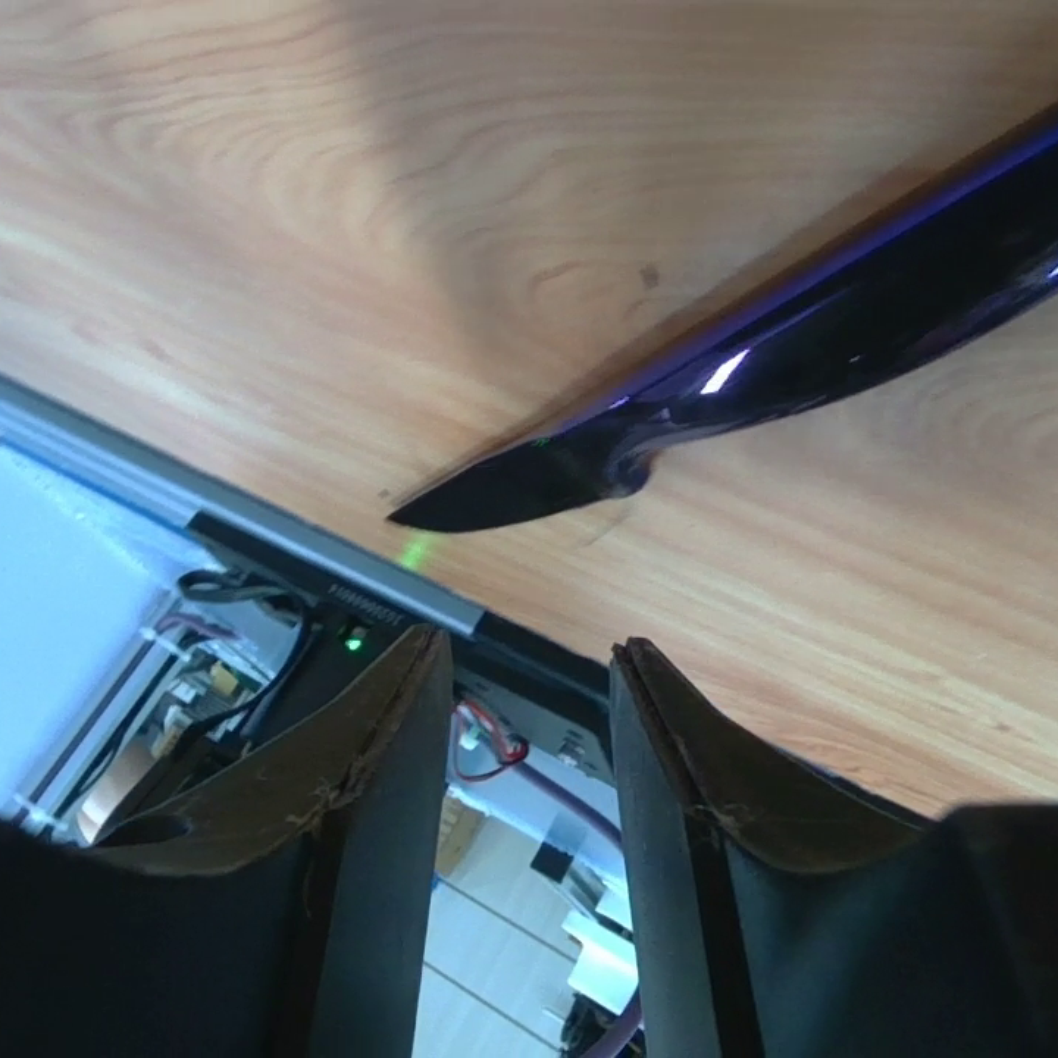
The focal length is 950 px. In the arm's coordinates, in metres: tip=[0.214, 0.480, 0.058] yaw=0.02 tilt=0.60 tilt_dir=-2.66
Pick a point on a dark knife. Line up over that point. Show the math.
Dark knife: pixel (983, 244)
Going straight down, the gripper lands at: (631, 471)
Offset right in the picture ≈ 0.030 m
Offset up in the picture ≈ 0.073 m
Picture right, in the arm's axes = (cos(yaw), sin(yaw)) = (cos(0.02), sin(0.02)) = (1.000, 0.020)
Picture up, in the arm's axes = (-sin(yaw), cos(yaw)) = (-0.020, 1.000)
Move = offset right × picture right + offset up × picture up = 0.030 × (1.000, 0.020) + 0.073 × (-0.020, 1.000) = (0.029, 0.074) m
Target = tip + move = (0.214, 0.480) + (0.029, 0.074) = (0.243, 0.554) m
Length of the move = √(0.029² + 0.074²) = 0.079 m
Lined up already (within 0.02 m)? 0.079 ≥ 0.02, so no
